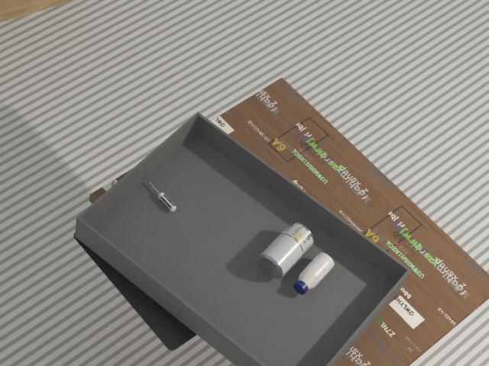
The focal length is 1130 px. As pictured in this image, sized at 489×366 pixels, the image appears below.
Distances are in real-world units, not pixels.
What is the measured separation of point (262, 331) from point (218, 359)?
67.8 centimetres

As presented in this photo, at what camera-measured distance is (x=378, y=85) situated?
3.65 meters

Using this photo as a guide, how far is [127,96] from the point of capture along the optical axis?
3457 millimetres

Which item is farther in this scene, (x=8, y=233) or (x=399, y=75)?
(x=399, y=75)

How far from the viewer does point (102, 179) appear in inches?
128.69

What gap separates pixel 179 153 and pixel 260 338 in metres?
0.49

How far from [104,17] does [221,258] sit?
4.703 ft

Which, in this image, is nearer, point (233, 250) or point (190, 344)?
point (233, 250)

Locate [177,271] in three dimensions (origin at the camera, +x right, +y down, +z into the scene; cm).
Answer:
(-14.3, 18.8, 240.3)

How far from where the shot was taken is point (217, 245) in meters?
2.46

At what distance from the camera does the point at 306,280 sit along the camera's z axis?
94.38 inches

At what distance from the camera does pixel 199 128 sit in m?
2.59

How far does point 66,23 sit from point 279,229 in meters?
1.40

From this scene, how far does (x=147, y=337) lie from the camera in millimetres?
3007

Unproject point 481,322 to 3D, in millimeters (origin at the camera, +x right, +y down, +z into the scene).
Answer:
(675, 396, 3204)

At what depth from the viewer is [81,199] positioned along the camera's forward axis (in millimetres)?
3219

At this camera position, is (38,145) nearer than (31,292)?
No

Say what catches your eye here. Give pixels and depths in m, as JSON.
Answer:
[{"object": "bottle", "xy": [313, 273], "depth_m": 2.405}]
